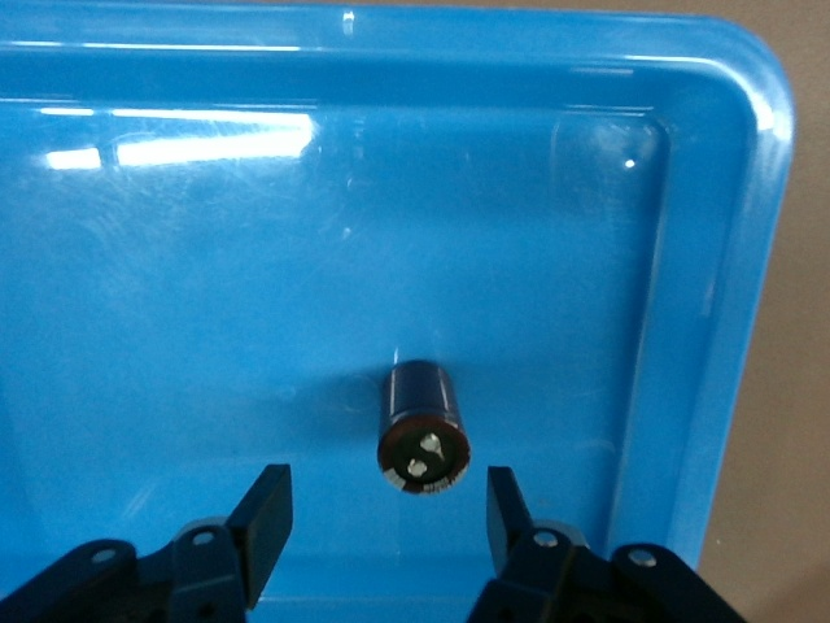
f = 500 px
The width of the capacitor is 26 mm.
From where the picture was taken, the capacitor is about 155 mm away.
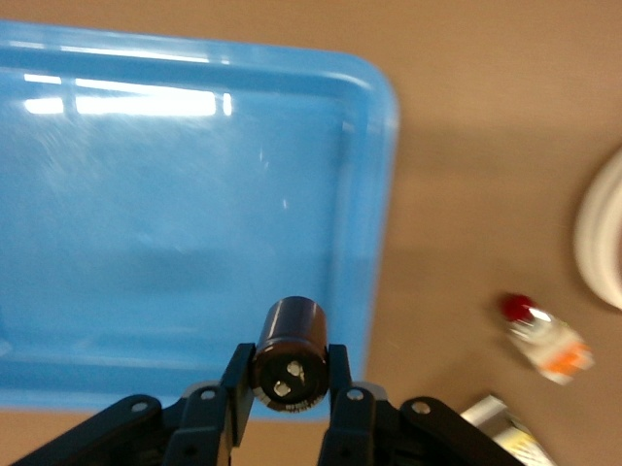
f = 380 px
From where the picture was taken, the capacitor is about 135 mm away.
